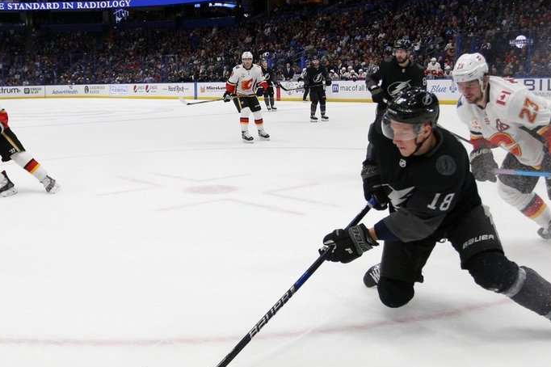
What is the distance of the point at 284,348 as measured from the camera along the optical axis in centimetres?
267

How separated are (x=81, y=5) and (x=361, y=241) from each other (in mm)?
38553

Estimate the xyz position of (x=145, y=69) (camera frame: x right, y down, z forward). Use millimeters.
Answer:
(-5445, -4818, 28481)

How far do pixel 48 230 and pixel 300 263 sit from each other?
201cm

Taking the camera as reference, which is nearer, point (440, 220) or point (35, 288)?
point (440, 220)

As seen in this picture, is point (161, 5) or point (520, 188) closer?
point (520, 188)

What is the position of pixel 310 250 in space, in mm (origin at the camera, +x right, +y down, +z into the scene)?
(214, 408, 4042)

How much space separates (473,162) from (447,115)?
10017 millimetres

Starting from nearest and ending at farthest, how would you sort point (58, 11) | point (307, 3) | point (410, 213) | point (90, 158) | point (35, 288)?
point (410, 213)
point (35, 288)
point (90, 158)
point (307, 3)
point (58, 11)

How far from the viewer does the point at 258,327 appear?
2478 millimetres

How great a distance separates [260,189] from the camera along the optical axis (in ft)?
19.9

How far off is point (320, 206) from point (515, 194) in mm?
1779

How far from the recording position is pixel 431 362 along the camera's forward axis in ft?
8.08

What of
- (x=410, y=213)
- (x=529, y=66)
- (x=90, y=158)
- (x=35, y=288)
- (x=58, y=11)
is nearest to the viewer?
(x=410, y=213)

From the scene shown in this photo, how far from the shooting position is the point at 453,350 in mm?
2560

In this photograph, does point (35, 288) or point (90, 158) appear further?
point (90, 158)

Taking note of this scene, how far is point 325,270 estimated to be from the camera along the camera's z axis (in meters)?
3.64

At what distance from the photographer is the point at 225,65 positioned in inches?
1097

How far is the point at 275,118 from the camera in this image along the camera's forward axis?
14.5 metres

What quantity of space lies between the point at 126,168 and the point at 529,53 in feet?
35.3

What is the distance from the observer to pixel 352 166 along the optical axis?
7.33 meters

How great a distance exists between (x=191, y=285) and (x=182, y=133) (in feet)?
26.8

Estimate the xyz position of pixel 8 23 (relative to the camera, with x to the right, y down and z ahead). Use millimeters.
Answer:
(-15672, -9392, 40208)
